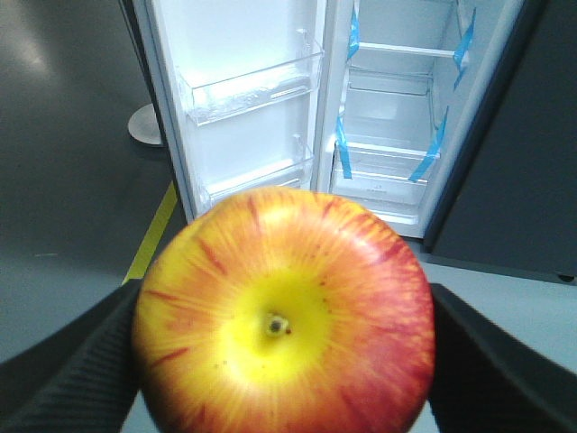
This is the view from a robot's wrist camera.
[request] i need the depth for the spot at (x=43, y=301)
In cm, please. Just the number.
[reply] 135.0
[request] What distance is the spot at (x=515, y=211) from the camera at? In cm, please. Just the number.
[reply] 120.6
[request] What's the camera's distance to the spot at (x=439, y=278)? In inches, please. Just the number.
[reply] 54.6
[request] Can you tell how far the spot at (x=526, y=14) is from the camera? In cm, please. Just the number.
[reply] 87.9
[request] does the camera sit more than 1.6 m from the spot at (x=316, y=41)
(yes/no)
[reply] no
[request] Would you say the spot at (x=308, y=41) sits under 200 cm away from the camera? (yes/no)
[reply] yes
